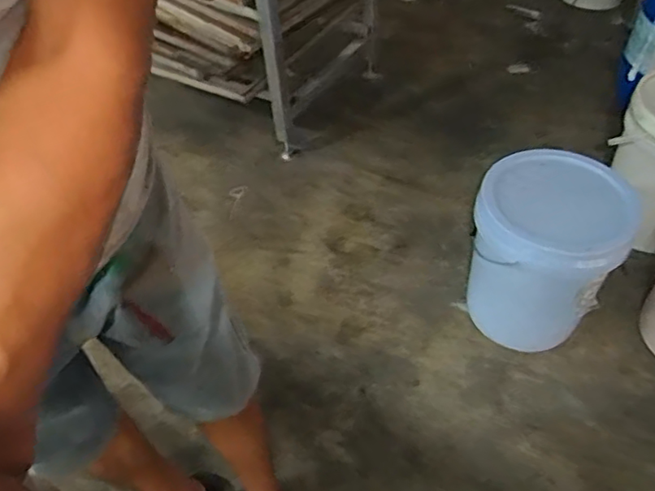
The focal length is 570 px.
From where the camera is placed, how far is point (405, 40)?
2.044m

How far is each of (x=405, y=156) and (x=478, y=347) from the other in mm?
604

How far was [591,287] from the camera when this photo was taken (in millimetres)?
1050

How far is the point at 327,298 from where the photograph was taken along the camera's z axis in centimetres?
133.0

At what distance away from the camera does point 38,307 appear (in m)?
0.297

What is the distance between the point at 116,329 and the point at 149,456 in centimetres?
37.3

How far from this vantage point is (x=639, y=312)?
1.185 metres

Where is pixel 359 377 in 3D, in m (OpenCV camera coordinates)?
(0.067, 0.277, 1.182)

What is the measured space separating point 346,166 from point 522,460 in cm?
86.9

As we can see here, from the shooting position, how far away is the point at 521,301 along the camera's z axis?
3.398 feet

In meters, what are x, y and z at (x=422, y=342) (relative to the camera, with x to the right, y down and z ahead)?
(0.207, 0.213, 1.235)

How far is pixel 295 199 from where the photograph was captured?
5.073 feet

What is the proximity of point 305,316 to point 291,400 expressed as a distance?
0.213m

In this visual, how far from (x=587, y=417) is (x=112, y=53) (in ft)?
3.544

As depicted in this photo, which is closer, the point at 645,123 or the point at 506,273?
the point at 506,273

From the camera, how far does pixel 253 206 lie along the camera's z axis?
153.7 centimetres

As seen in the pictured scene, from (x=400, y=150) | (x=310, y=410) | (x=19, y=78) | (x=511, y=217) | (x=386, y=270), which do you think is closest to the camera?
(x=19, y=78)

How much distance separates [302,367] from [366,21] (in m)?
1.103

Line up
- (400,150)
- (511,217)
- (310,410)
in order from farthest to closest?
1. (400,150)
2. (310,410)
3. (511,217)

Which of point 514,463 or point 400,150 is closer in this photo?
point 514,463

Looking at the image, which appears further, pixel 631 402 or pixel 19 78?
pixel 631 402

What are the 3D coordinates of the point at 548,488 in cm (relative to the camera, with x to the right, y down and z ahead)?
(40.5, 44.5, 102.7)

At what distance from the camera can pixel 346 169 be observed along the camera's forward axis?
5.153 ft
